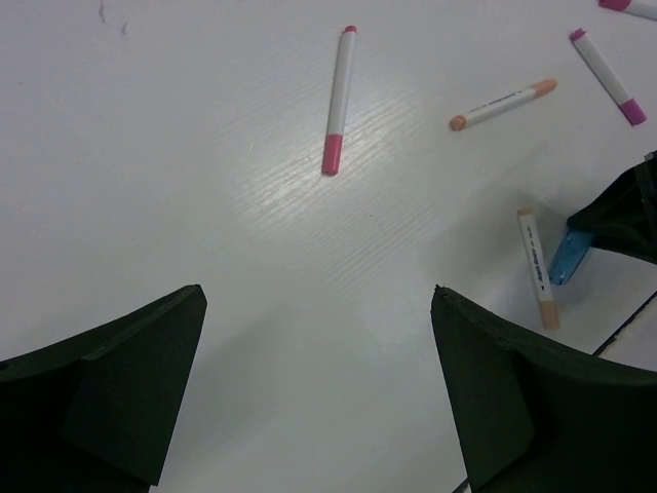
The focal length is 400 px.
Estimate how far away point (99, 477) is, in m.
0.085
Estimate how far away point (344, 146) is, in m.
0.332
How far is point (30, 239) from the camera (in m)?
0.266
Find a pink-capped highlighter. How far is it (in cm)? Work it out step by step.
Location: (347, 40)
Endpoints: (329, 175), (350, 25)
Span in the image = sqrt((350 - 329)**2 + (175 - 25)**2) = 151 px
Physical span ~ 12.6 cm
Distance = focal length * physical span / span in the image = 400 * 12.6 / 151 = 33.4 cm
